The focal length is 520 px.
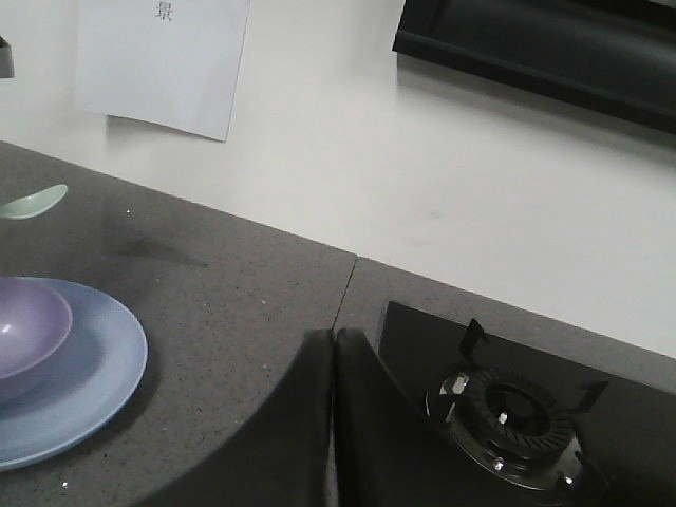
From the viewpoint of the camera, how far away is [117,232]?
0.677 m

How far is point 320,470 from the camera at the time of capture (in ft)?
0.217

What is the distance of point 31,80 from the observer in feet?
2.504

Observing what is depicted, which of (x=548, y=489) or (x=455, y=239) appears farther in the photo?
(x=455, y=239)

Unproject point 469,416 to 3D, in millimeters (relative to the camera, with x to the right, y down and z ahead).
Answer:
(120, 172, 504)

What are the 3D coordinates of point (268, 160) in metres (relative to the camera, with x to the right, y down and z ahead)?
(-0.108, -0.113, 0.747)

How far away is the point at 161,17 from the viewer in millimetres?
667

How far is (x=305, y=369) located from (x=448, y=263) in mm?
689

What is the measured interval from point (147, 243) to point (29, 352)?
0.232m

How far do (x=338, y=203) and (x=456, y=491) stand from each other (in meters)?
0.700

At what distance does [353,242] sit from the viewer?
0.778 m

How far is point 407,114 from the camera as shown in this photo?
2.248 ft

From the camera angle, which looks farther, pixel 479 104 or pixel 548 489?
pixel 479 104

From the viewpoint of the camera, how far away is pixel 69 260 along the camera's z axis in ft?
1.985

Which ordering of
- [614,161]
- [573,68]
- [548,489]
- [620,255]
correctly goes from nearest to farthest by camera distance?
[548,489], [573,68], [614,161], [620,255]

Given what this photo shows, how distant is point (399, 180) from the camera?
0.724 m

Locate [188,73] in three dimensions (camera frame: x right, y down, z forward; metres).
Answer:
(-0.208, -0.221, 0.699)

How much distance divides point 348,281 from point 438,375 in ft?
0.638

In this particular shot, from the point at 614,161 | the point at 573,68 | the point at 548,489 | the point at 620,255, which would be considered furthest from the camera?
the point at 620,255

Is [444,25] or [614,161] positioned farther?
[614,161]

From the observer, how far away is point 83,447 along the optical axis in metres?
0.408

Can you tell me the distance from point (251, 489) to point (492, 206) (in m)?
0.694

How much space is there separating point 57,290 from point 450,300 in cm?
48.9
